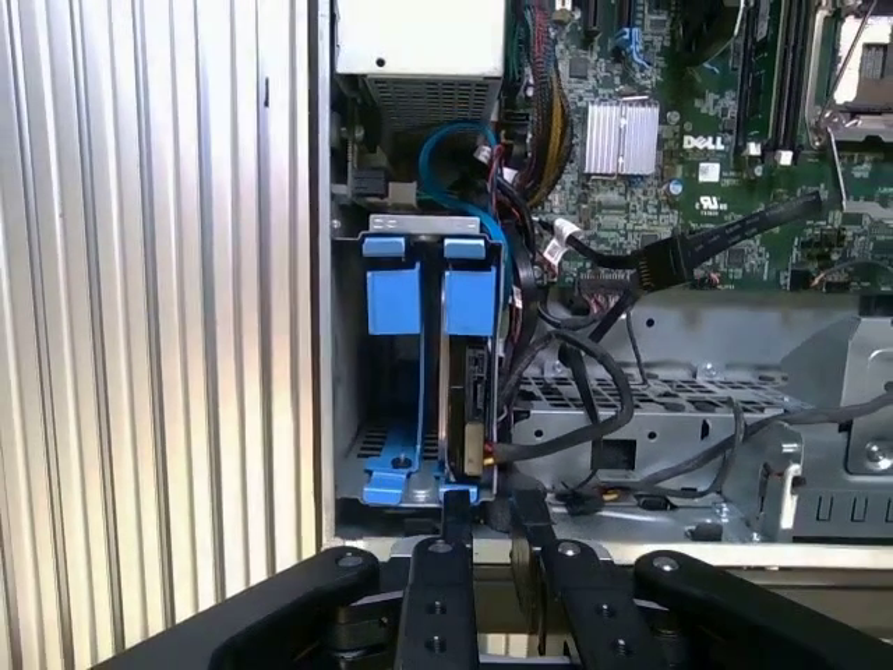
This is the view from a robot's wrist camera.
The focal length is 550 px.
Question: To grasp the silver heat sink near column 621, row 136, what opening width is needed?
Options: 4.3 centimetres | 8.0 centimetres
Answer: 4.3 centimetres

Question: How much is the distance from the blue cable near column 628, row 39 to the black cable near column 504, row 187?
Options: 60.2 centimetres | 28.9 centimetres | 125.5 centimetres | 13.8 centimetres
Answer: 13.8 centimetres

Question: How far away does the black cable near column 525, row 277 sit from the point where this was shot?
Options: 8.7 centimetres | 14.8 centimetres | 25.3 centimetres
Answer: 25.3 centimetres

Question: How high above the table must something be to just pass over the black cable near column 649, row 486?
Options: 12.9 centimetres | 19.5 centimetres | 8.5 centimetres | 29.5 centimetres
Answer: 12.9 centimetres

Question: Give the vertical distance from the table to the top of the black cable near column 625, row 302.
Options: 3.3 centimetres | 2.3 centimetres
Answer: 3.3 centimetres

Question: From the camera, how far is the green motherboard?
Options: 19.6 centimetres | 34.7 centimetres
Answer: 34.7 centimetres

